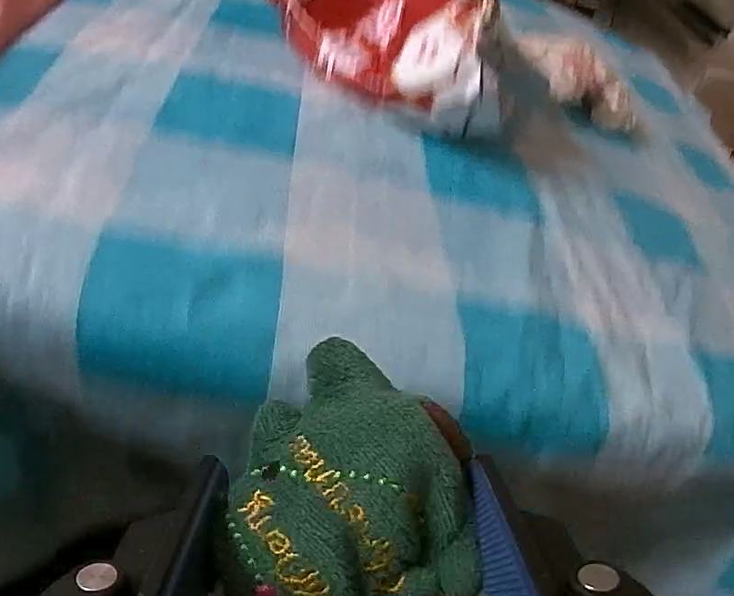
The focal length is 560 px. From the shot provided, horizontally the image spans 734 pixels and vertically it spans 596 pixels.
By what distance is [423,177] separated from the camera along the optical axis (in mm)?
225

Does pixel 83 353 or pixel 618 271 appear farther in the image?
pixel 618 271

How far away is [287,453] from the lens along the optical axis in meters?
0.10

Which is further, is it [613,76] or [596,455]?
[613,76]

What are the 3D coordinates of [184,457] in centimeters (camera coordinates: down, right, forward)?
(5.3, -6.0, 17.3)

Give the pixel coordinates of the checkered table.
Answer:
(183, 246)

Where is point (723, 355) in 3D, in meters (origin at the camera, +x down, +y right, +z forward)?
(0.024, 0.162, 0.216)

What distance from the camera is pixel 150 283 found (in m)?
0.15

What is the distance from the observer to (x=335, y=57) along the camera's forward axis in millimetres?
241

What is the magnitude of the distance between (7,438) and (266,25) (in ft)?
0.79

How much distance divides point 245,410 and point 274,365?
0.054ft

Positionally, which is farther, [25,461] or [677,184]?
[677,184]

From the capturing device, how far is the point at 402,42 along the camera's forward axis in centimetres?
23.6

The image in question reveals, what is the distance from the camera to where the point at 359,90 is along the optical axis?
244 mm

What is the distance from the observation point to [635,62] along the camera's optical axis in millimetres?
476

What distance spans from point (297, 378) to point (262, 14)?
23.3cm

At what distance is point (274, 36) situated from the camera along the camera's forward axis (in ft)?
0.89

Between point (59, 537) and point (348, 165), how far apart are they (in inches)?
7.89
